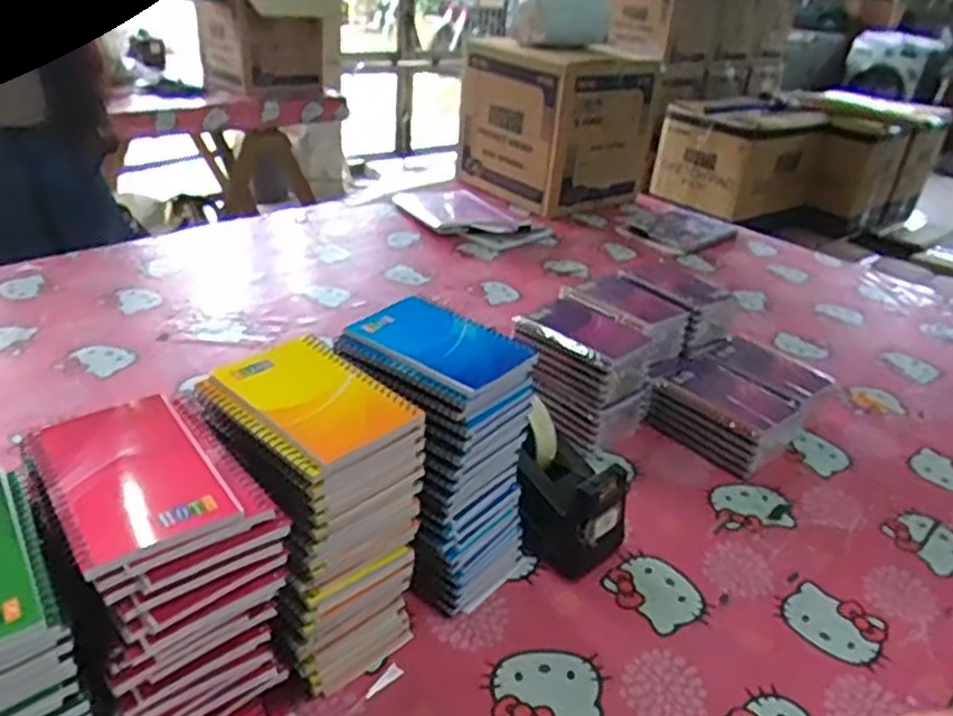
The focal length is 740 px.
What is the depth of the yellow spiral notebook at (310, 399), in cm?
49.6
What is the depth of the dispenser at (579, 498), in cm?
66.2
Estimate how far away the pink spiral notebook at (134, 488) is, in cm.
42.6
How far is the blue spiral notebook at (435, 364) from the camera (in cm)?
56.8
